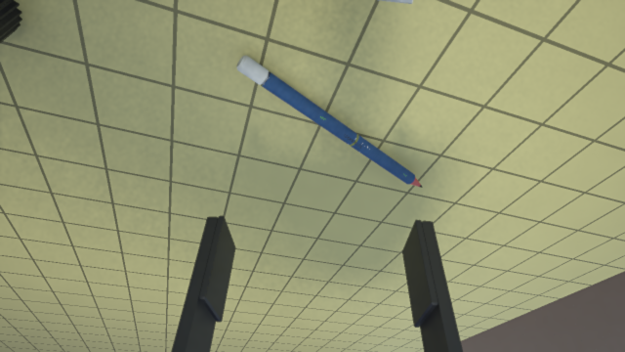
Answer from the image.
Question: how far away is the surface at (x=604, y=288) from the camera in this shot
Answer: 2.055 metres

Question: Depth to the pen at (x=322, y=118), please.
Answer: 0.168 metres

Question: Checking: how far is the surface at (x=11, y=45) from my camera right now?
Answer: 0.146 metres

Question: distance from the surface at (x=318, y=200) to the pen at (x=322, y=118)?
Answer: 0.078 metres

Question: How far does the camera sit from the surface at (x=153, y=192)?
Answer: 0.224 metres

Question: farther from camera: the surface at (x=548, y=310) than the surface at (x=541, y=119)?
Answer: Yes

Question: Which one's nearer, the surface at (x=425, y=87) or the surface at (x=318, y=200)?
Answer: The surface at (x=425, y=87)

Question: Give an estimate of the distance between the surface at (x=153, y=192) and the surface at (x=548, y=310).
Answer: 2.878 metres

